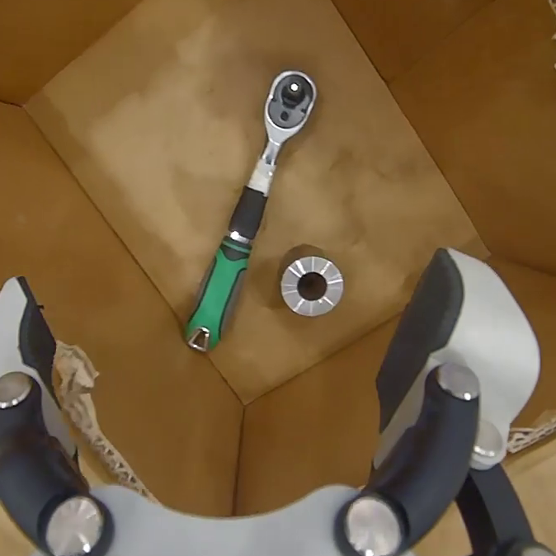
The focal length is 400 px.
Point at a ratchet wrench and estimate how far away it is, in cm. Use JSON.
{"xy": [256, 216], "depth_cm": 27.8}
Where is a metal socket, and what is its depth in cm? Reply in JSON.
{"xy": [310, 289], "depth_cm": 27.3}
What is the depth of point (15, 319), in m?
0.098
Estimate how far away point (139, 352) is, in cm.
23.4
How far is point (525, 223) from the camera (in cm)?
21.0
